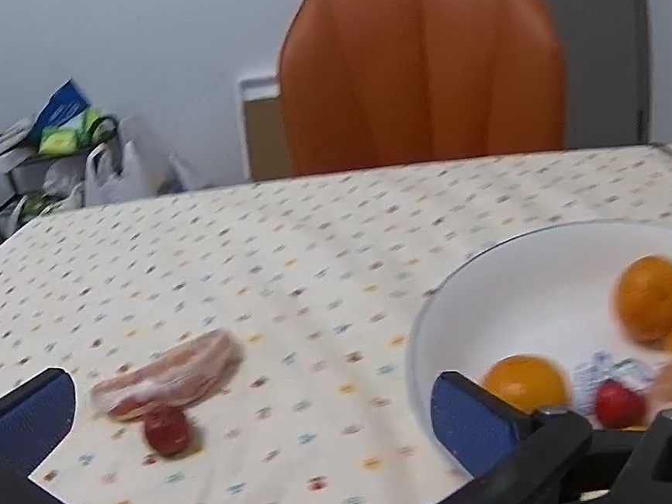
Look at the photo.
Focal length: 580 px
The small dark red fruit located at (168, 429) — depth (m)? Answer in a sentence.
The small dark red fruit located at (168, 429) lies at roughly 0.272 m from the camera.
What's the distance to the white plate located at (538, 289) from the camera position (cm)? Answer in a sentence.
The distance from the camera to the white plate located at (538, 289) is 28.7 cm.
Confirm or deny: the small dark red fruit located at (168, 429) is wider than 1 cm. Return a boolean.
true
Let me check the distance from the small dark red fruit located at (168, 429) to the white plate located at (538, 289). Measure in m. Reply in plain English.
Straight-line distance, the small dark red fruit located at (168, 429) to the white plate located at (538, 289): 0.209 m.
